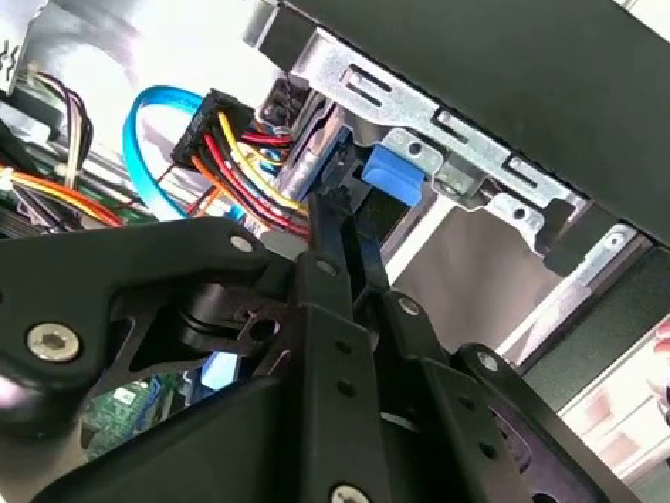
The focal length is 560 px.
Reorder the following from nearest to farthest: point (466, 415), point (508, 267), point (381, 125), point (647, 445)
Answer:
point (466, 415), point (381, 125), point (508, 267), point (647, 445)

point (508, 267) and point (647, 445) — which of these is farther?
point (647, 445)

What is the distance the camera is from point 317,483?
6.4 centimetres

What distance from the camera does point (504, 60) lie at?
0.422ft

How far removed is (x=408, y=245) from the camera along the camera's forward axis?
6.75 inches

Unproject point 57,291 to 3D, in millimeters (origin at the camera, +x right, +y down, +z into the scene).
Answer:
(-39, 6, 76)

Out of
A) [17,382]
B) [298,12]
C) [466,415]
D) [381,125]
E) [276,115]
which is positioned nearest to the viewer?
[17,382]

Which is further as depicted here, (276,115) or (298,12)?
(276,115)

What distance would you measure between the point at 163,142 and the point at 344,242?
0.198 meters

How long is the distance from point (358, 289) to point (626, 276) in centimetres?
7.6

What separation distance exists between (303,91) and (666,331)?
27.5 centimetres

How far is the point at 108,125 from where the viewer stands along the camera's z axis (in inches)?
12.09

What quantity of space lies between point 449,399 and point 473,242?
18.6 cm

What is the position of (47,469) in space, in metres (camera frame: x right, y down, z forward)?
(-0.035, 0.027, 0.064)

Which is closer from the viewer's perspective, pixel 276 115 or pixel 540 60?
pixel 540 60

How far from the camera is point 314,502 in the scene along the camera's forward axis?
0.062 meters

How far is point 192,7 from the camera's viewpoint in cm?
12.6

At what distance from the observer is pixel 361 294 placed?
13.0cm

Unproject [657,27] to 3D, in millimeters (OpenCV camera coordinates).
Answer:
(163, -113, 299)

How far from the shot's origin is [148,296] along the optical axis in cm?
9.1

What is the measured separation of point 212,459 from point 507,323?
0.137 m

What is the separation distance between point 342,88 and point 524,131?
1.73 inches

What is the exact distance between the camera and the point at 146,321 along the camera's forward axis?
96 mm
